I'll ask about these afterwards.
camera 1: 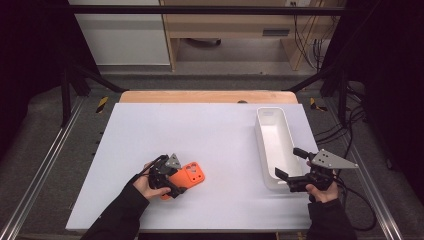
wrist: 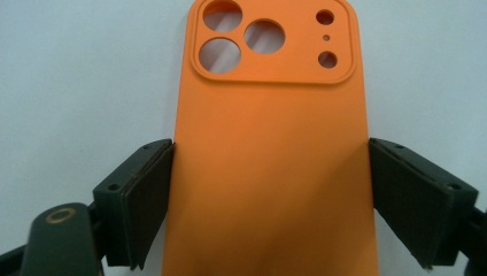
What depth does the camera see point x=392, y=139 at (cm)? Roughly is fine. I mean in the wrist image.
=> 11
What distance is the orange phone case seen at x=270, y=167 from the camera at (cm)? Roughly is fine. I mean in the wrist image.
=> 8
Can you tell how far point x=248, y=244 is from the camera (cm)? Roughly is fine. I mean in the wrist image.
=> 8
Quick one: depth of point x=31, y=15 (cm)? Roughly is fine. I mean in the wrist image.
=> 12
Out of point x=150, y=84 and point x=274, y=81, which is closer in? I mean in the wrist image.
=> point x=274, y=81
